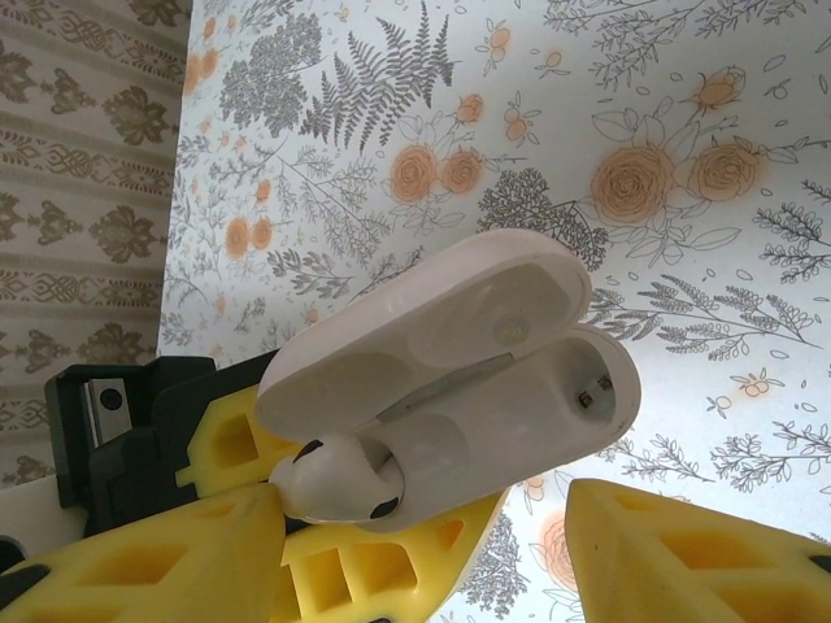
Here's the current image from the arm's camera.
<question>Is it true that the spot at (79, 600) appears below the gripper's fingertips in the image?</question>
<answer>Yes.</answer>
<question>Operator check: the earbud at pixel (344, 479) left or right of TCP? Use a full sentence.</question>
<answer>With respect to the fingers, the earbud at pixel (344, 479) is located on the left.</answer>
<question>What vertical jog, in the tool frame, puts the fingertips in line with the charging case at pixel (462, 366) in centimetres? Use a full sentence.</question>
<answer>For the arm to point straight at the charging case at pixel (462, 366), its up/down shift in the gripper's own frame is 3 cm up.</answer>
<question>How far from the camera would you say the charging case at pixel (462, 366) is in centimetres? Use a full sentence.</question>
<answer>The camera depth at the charging case at pixel (462, 366) is 9 cm.</answer>
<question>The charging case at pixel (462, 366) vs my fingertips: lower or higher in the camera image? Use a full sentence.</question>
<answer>The charging case at pixel (462, 366) is higher in the camera image.</answer>
